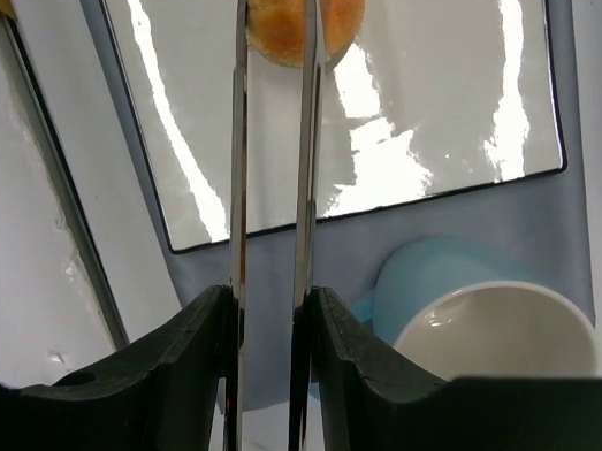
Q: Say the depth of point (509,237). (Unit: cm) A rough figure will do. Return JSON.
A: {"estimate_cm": 26}
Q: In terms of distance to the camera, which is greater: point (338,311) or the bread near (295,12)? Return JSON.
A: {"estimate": "bread near (295,12)"}
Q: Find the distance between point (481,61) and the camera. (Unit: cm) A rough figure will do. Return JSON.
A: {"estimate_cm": 23}
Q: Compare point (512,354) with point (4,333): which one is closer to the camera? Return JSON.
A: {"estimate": "point (512,354)"}
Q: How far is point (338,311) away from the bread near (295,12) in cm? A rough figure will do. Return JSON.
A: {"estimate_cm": 13}
